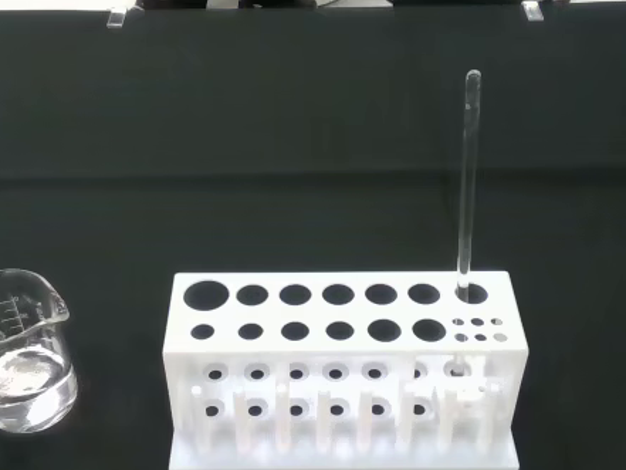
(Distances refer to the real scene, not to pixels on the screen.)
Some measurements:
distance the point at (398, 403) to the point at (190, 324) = 14.5 cm
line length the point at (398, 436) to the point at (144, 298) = 24.0 cm
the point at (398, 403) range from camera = 57.0 cm
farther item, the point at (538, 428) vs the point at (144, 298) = the point at (144, 298)
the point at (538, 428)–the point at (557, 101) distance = 42.9 cm
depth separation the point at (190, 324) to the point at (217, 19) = 49.5 cm
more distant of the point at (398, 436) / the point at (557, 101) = the point at (557, 101)
